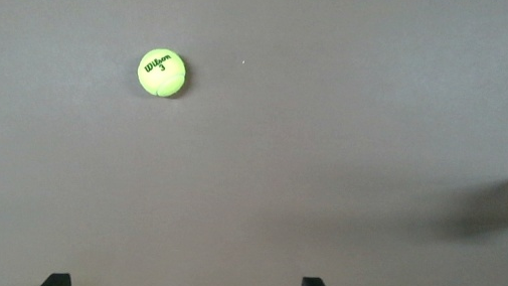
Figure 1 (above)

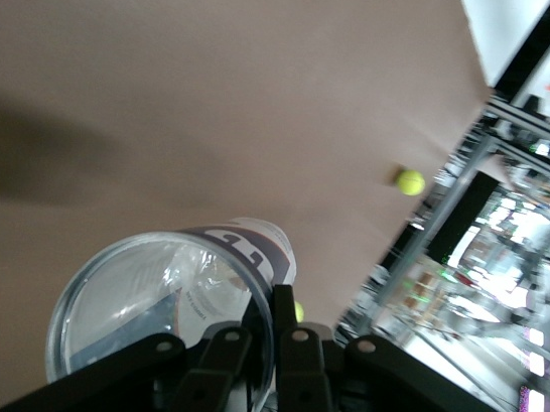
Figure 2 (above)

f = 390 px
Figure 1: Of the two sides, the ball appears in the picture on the left.
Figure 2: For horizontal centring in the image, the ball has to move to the left.
